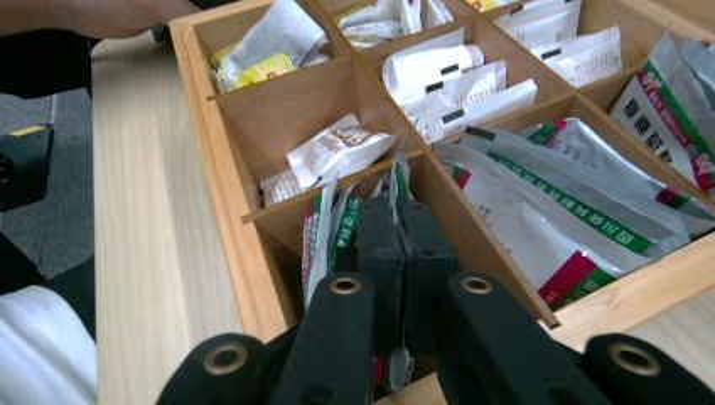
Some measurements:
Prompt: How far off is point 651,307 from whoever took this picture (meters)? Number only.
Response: 0.100

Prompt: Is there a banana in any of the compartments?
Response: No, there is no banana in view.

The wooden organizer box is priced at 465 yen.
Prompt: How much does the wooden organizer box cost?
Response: The wooden organizer box costs 465 yen.

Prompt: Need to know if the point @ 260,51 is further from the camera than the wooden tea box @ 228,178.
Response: Yes.

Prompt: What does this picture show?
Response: A black gripper reaches into a divided wooden box filled with small packets and sachets, with part of a person's hand at the upper left.

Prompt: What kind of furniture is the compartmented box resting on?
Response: Table

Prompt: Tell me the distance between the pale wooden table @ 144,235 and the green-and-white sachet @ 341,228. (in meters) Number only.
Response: 0.164

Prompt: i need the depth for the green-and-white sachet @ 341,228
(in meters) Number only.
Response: 0.103

